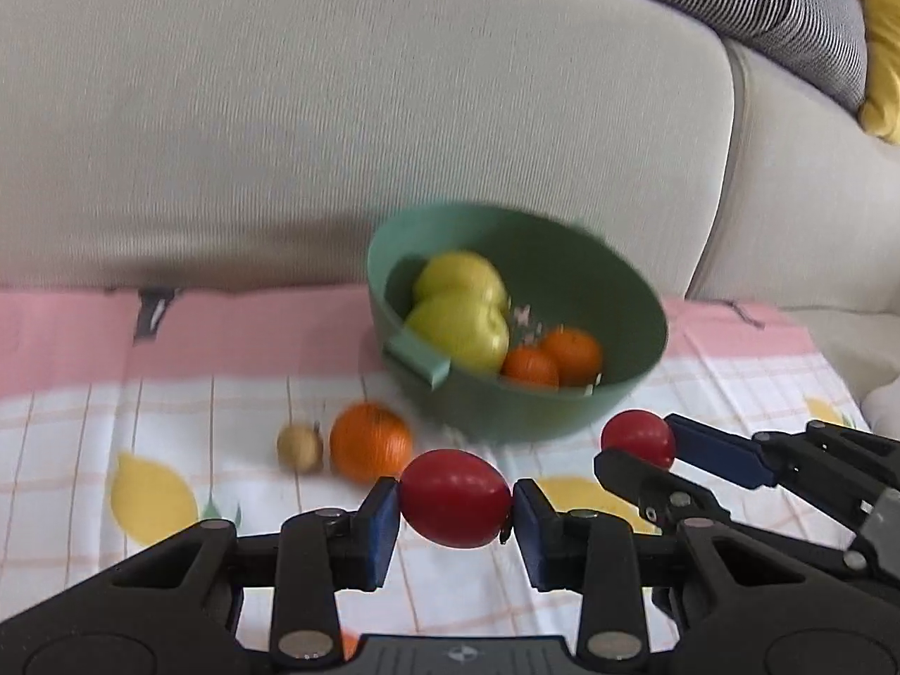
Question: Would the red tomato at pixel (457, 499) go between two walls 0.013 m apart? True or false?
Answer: False

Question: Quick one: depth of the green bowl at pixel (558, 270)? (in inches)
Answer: ~15.7 in

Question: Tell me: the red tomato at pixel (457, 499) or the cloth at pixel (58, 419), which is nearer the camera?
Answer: The red tomato

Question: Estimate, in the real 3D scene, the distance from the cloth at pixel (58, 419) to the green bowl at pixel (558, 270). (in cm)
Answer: ~37.3 cm

